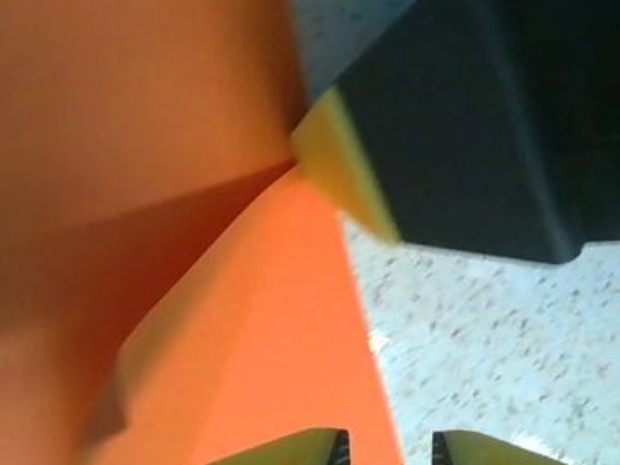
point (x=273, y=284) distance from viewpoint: 0.16 m
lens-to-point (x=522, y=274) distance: 0.20 m
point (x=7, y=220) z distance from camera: 0.14 m
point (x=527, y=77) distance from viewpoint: 0.11 m
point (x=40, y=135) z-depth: 0.14 m
